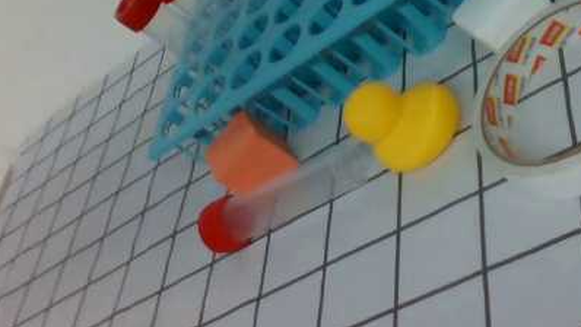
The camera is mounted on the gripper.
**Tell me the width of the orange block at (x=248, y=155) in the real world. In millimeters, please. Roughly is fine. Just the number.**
36

